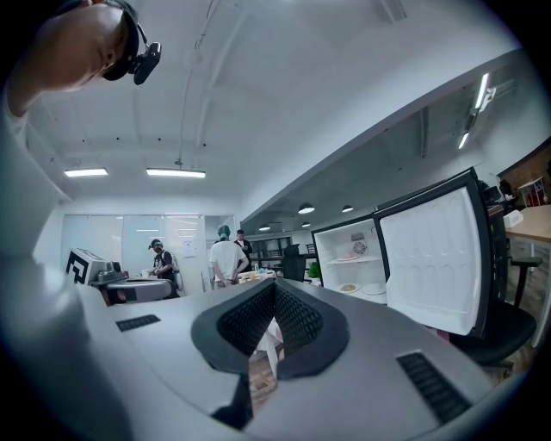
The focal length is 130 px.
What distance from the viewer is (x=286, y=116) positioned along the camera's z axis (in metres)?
2.167

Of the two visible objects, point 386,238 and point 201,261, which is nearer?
point 386,238

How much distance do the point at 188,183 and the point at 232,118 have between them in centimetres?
218.7

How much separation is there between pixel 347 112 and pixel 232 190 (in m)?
3.801

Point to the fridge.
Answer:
(348, 262)

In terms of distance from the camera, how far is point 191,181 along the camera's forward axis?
3.325 meters

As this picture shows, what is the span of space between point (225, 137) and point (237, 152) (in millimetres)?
563

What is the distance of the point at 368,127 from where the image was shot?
3.523 ft

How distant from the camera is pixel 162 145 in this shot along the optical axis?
224.2 cm

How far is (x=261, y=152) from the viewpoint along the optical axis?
294.5 centimetres

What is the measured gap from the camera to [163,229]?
272.6cm

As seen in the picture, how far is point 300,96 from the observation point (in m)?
1.818

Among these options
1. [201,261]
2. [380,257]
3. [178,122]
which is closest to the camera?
[380,257]

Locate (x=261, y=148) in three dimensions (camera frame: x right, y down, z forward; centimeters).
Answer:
(-35.8, -167.7, 293.4)

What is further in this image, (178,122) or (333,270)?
(178,122)

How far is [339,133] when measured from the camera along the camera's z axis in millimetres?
1368

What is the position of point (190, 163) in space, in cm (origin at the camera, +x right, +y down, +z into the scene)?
(-234.1, -149.8, 305.8)

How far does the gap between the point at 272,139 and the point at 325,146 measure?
144.4 cm
